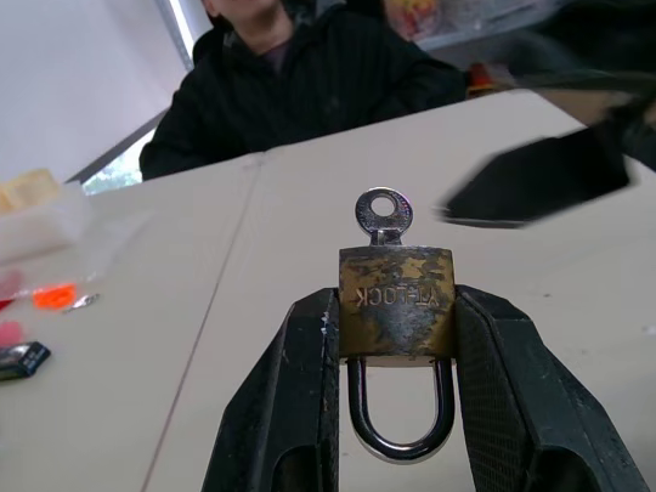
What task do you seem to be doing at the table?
Holding up a padlock with its key

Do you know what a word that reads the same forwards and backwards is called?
A palindrome

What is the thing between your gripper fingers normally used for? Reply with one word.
Locking

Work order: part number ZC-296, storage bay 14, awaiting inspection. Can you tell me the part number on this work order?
ZC-296

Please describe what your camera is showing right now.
My two black gripper fingers hold a worn brass padlock upside down with a key in it above a pale table, with a person in dark clothing on the far side.

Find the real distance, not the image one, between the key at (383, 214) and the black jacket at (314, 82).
0.830m

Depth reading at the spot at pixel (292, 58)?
0.877m

